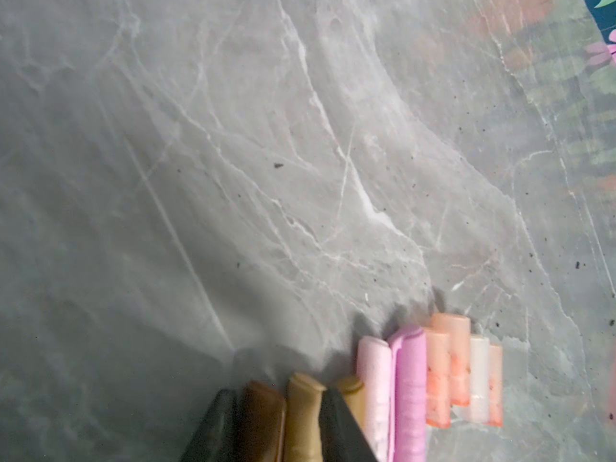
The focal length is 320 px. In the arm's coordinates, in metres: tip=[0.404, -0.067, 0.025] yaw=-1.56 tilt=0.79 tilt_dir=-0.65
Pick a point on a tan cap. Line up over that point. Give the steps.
Tan cap: pixel (304, 431)
Going straight down, the gripper lands at: (277, 411)
Gap right in the picture ≈ -0.006 m (measured in the arm's xy plane; from this camera angle, the point appears right of the landing spot)
Gap up in the picture ≈ 0.004 m
Picture right, in the arm's axes = (cos(yaw), sin(yaw)) = (cos(-1.56), sin(-1.56)) = (0.011, -1.000)
Picture up, in the arm's axes = (-sin(yaw), cos(yaw)) = (1.000, 0.011)
Move = gap right * picture right + gap up * picture up = -0.006 * (0.011, -1.000) + 0.004 * (1.000, 0.011) = (0.004, 0.006) m
New position = tip + move = (0.404, -0.067) + (0.004, 0.006) = (0.408, -0.061) m
Distance to move = sqrt(0.004^2 + 0.006^2) = 0.007 m
Already lined up (within 0.02 m)? 0.007 < 0.02, so yes
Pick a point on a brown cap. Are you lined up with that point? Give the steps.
Brown cap: pixel (262, 431)
Going straight down, the gripper lands at: (277, 411)
Gap right in the picture ≈ -0.005 m
Gap up in the picture ≈ -0.004 m
Picture right, in the arm's axes = (cos(yaw), sin(yaw)) = (cos(-1.56), sin(-1.56)) = (0.011, -1.000)
Picture up, in the arm's axes = (-sin(yaw), cos(yaw)) = (1.000, 0.011)
Move = gap right * picture right + gap up * picture up = -0.005 * (0.011, -1.000) + (-0.004) * (1.000, 0.011) = (-0.004, 0.005) m
New position = tip + move = (0.404, -0.067) + (-0.004, 0.005) = (0.400, -0.062) m
Distance to move = sqrt((-0.004)^2 + 0.005^2) = 0.006 m
Lined up (within 0.02 m)? 0.006 < 0.02, so yes
